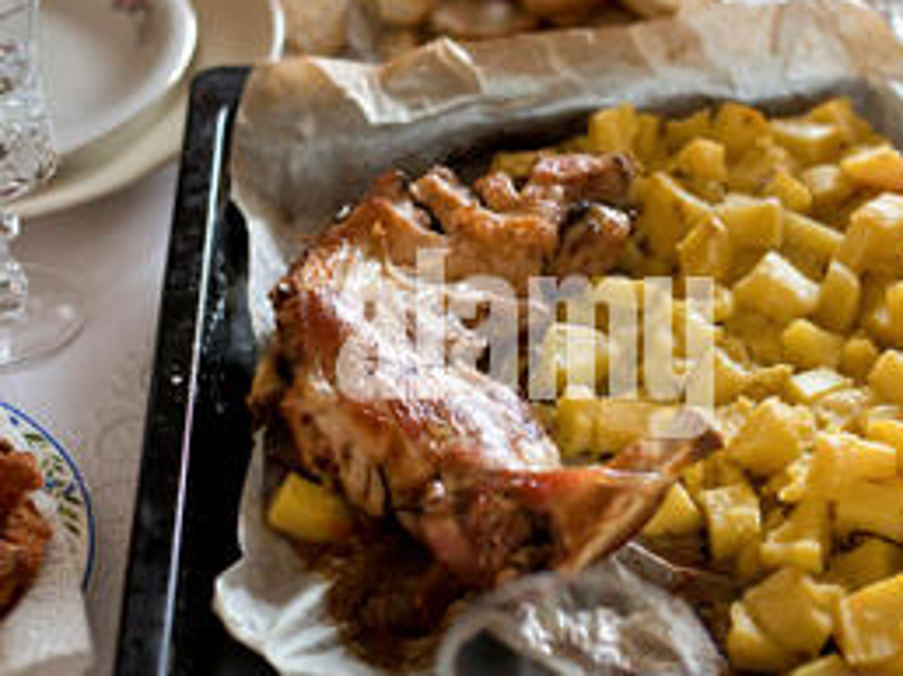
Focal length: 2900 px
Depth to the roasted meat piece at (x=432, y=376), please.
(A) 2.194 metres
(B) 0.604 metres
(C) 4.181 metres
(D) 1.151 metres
(D) 1.151 metres
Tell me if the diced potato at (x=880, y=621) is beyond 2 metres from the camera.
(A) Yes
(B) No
(B) No
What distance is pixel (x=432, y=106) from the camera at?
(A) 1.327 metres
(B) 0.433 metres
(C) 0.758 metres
(A) 1.327 metres
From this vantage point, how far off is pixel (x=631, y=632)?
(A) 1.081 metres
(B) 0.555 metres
(A) 1.081 metres
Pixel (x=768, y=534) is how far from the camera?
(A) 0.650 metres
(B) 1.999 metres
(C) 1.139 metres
(C) 1.139 metres
